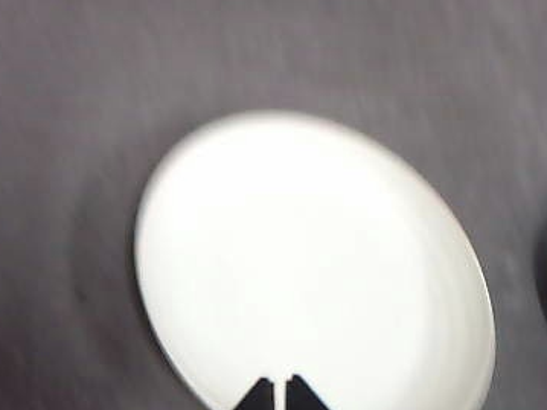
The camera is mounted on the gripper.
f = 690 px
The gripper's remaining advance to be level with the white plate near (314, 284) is 24 centimeters.
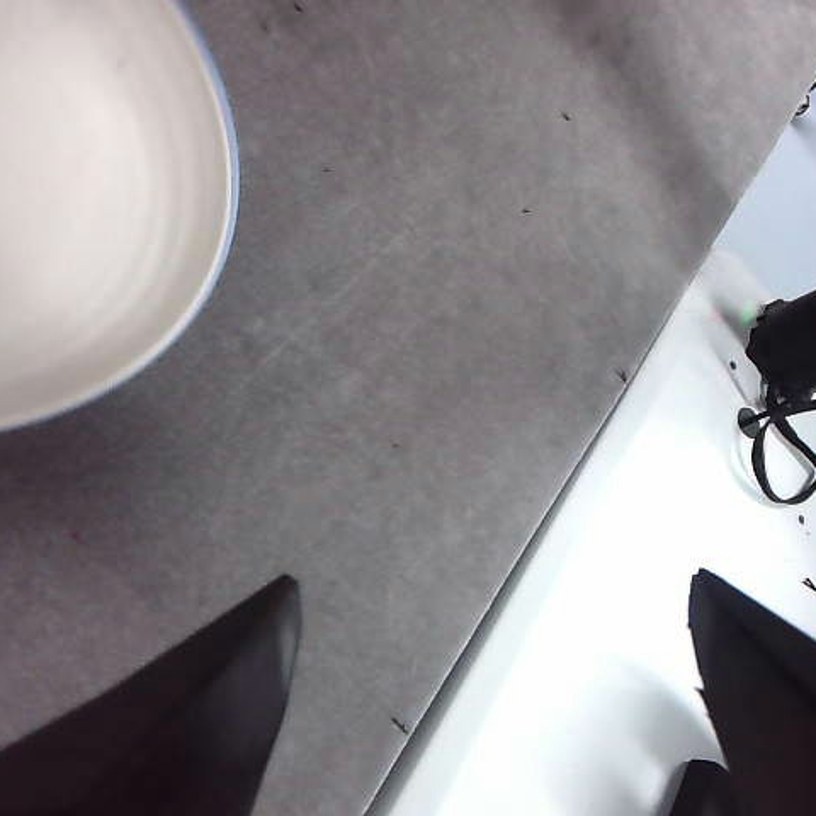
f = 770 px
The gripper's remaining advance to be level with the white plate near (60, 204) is 18 centimeters.
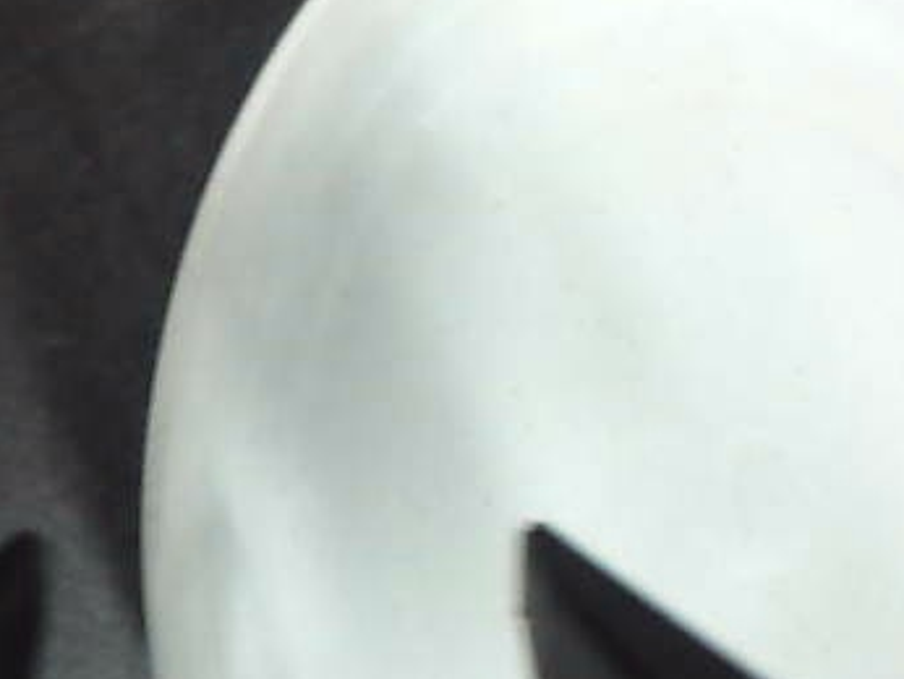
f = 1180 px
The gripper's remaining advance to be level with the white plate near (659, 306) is 7 centimeters.
